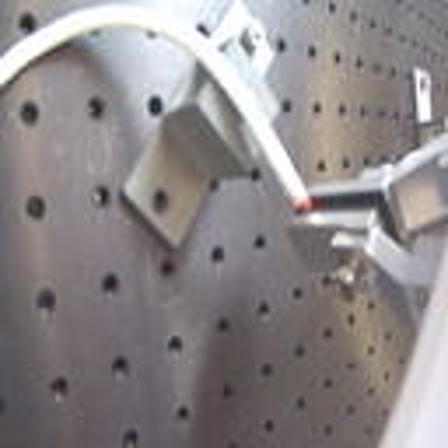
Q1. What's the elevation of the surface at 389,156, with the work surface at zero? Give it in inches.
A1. About 0.0 inches

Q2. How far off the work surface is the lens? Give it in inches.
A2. About 4.9 inches

